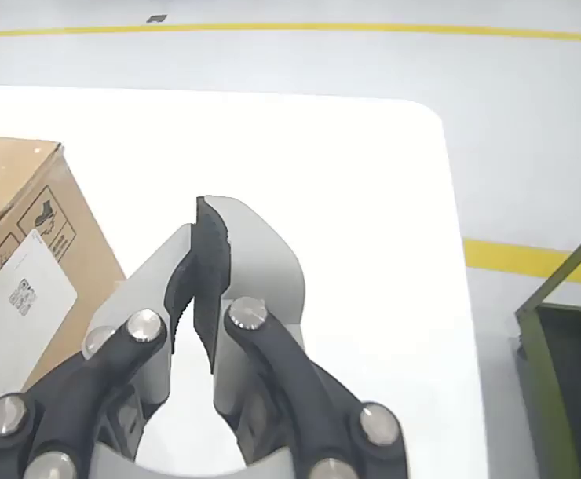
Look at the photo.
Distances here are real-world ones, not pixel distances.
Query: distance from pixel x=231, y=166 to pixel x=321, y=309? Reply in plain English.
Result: They're about 205 millimeters apart.
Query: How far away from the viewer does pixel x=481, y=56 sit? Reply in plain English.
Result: 1874 millimeters.
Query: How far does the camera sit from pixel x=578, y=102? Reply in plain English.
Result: I'd estimate 1656 millimeters.
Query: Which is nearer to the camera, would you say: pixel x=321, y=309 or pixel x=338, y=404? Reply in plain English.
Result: It's pixel x=338, y=404.
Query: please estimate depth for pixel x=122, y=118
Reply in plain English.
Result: Looks like 499 millimeters.
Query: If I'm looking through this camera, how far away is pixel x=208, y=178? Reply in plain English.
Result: Maybe 426 millimeters.
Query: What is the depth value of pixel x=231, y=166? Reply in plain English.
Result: 441 millimeters, roughly.
